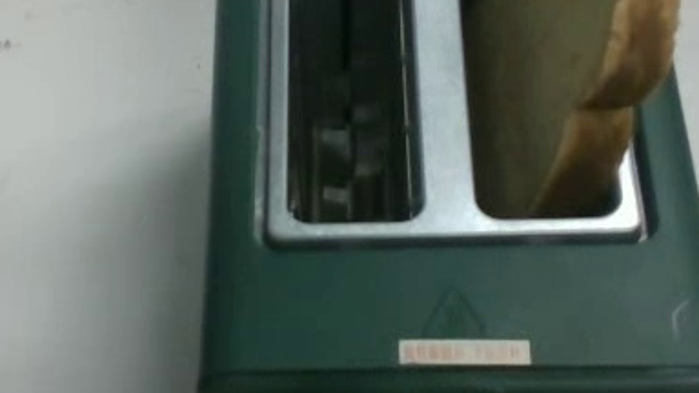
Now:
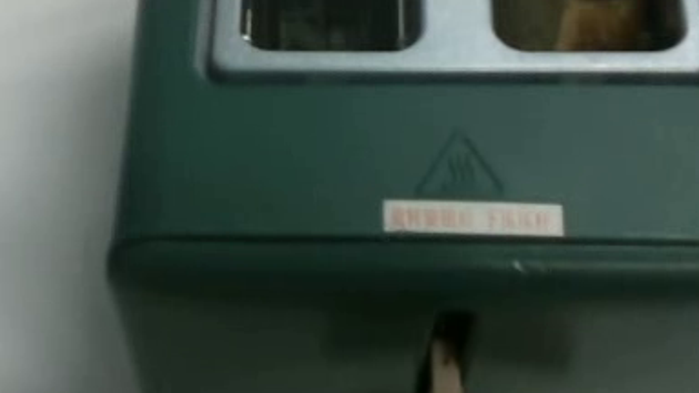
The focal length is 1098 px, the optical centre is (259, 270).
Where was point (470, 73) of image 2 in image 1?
[460, 238]
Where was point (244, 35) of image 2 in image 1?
[290, 211]
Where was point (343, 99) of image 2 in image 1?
[366, 260]
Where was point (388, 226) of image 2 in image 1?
[403, 360]
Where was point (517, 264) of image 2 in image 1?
[498, 386]
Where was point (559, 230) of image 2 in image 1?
[527, 359]
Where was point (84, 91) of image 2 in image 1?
[149, 194]
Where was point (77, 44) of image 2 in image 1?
[140, 152]
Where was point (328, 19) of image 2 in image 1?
[353, 143]
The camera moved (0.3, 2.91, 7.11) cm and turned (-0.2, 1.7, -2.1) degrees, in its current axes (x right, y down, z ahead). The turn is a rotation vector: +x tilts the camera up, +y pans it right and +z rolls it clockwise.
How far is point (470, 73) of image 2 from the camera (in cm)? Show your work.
Same point in image 1: (460, 238)
Lens distortion: small
Corrected for the turn = (460, 238) rotated by (0.2, -1.7, 2.1) degrees = (428, 241)
Parallax in y = 241 - 73 = 168 px
Pixels from centre = 241 - 270 = -29 px
Depth = (focal length * move down - pixels from centre * move ahead) / parallax = (1098 * 2.91 - (-29) * 7.11) / 168 = (3195.18 - (-206.19)) / 168 = 3401.37 / 168 = 20.2 cm
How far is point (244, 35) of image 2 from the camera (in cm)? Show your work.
Same point in image 1: (290, 211)
Lens distortion: small
Corrected for the turn = (290, 211) rotated by (0.2, -1.7, 2.1) degrees = (260, 208)
Parallax in y = 208 - 35 = 173 px
Pixels from centre = 208 - 270 = -62 px
Depth = (focal length * move down - pixels from centre * move ahead) / parallax = (1098 * 2.91 - (-62) * 7.11) / 173 = (3195.18 - (-440.82)) / 173 = 3636 / 173 = 21.0 cm
